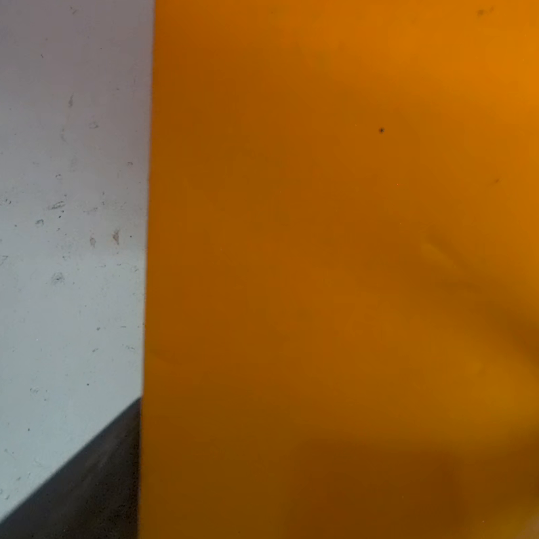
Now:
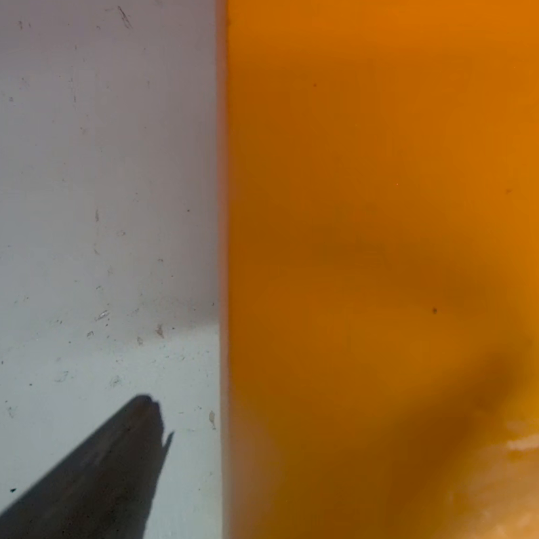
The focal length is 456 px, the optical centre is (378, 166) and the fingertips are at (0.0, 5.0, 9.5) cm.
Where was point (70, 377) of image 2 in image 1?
[9, 263]
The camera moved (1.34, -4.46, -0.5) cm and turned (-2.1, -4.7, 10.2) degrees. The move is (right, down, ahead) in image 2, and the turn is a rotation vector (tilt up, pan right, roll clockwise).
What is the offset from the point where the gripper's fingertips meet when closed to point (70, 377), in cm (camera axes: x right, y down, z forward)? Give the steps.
Match in image 1: (9, 263)
Lens distortion: small, but non-square pixels can throw off triangulation
Estimated depth ~ 27.3 cm
Right of the camera ~ -18.5 cm
Down from the camera ~ 11.9 cm
Offset = (right, down, depth) - fingertips = (-18.5, 11.9, 27.3) - (0.0, 5.0, 9.5) = (-18.5, 6.9, 17.8) cm
If I closed now, would that point be between the fingertips? no
